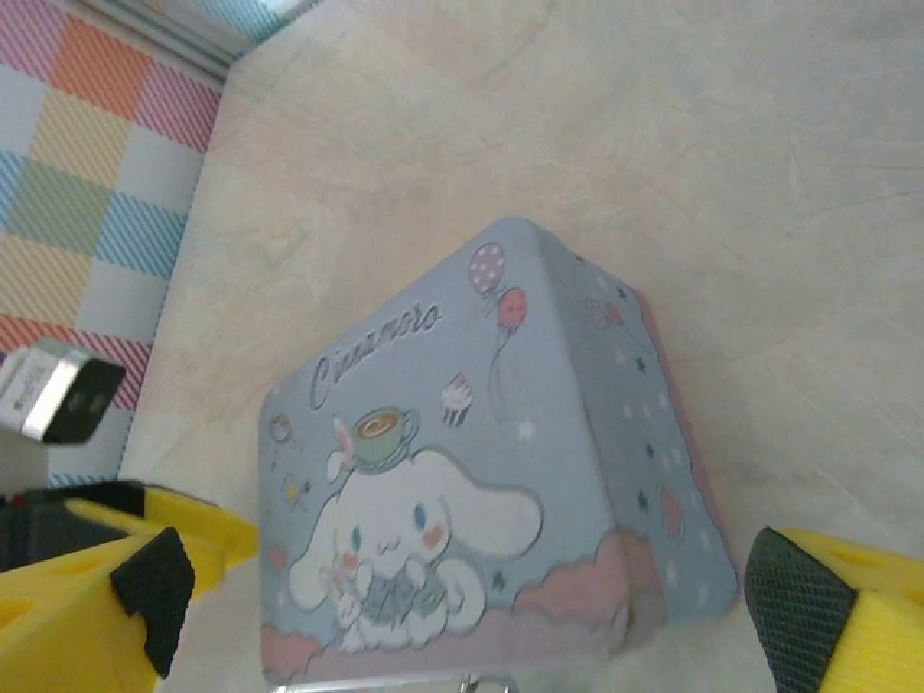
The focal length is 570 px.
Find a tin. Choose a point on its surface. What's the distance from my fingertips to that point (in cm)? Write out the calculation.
Where the fingertips would meet: at (464, 562), depth ≈ 9.3 cm
Tin: at (477, 477), depth ≈ 16.8 cm
Forward = object depth - fingertip depth = 16.8 - 9.3 = 7.5 cm
Right of the fingertips ≈ 0.5 cm
Down from the fingertips ≈ 0.3 cm
Total distance = sqrt(forward^2 + right^2 + down^2) = sqrt(7.5^2 + 0.5^2 + 0.3^2) = 7.5 cm
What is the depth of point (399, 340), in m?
0.210
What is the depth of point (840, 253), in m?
0.180
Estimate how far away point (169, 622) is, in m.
0.090
